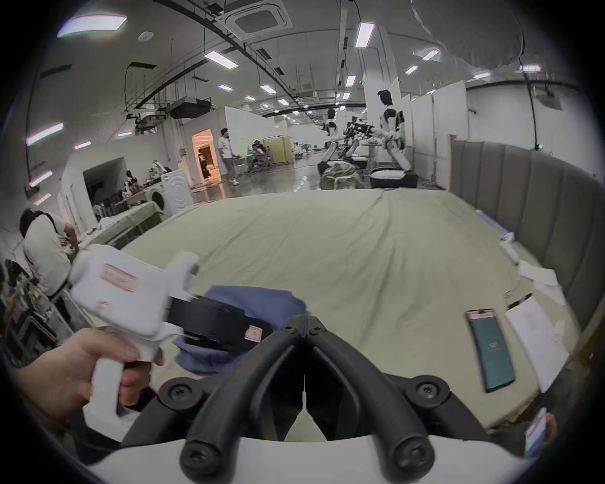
<question>Taking point x=435, y=145 as the closer one, how much farther is point x=213, y=106? Report lengths in centimetres. Roughly is fine.</question>
<answer>The front-to-back separation from point x=435, y=145 back to point x=213, y=106 is 322cm.</answer>
<question>Taking point x=426, y=129 as the closer one, how much farther is point x=318, y=92? Report lengths in centimetres. Roughly is fine.</question>
<answer>The front-to-back separation from point x=426, y=129 back to point x=318, y=92 is 376cm.</answer>
<question>Taking point x=347, y=136 as the closer one, how much farther is point x=205, y=120? Report lengths in centimetres. Roughly is fine.</question>
<answer>The front-to-back separation from point x=347, y=136 back to point x=205, y=120 is 224cm.</answer>
<question>Now find how far point x=318, y=92 is from point x=435, y=145. Report lengths in centimetres. Roughly is fine.</question>
<answer>Between point x=435, y=145 and point x=318, y=92, the distance is 656cm.</answer>
<question>Checking: how far is point x=247, y=87 from my camera right now? Report lengths in centimetres. Roughly is fine.</question>
<answer>The range from the camera to point x=247, y=87 is 579cm.</answer>
<question>I'm wondering how far point x=213, y=106 is from point x=205, y=120. Report lengths in centimetres. Roughly is fine.</question>
<answer>Point x=205, y=120 and point x=213, y=106 are 68cm apart.</answer>
